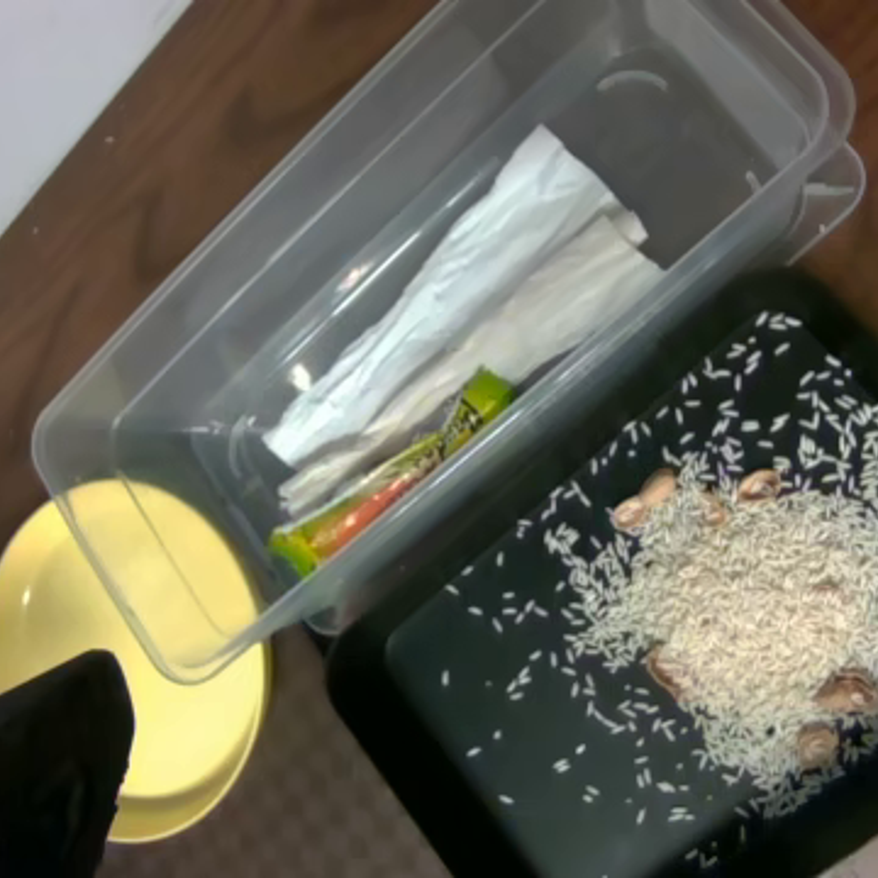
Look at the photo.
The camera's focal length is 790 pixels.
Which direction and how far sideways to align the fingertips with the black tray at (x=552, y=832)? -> 0.7 inches right
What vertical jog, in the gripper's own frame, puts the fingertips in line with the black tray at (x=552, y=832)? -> 9.4 inches down
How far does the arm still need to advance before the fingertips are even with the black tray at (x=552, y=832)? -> 7.0 inches
